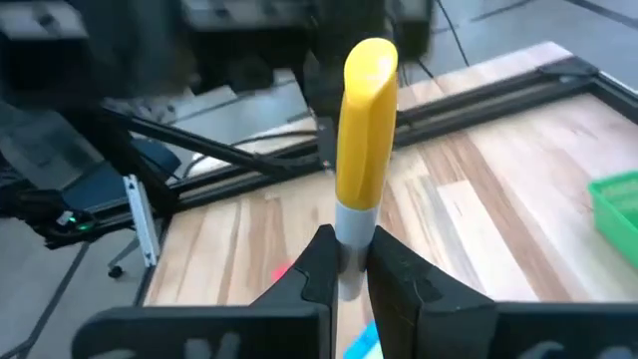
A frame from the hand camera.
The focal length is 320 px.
<question>From the camera's point of view, which is nearer: pixel x=62, y=255 or pixel x=451, y=256? Tell me briefly.</question>
<answer>Closer: pixel x=451, y=256</answer>
<question>From the camera's point of view, which is nearer: pixel x=272, y=137 or pixel x=333, y=153? Tell me briefly.</question>
<answer>Closer: pixel x=333, y=153</answer>
<question>From the camera's point of view, which is nearer: pixel x=269, y=152 or pixel x=544, y=126? Tell me briefly.</question>
<answer>Closer: pixel x=544, y=126</answer>
<question>Along the viewing direction, how far away is pixel x=436, y=90? Measure in inches. Tell me briefly.</question>
<answer>It's roughly 24.2 inches from the lens.</answer>
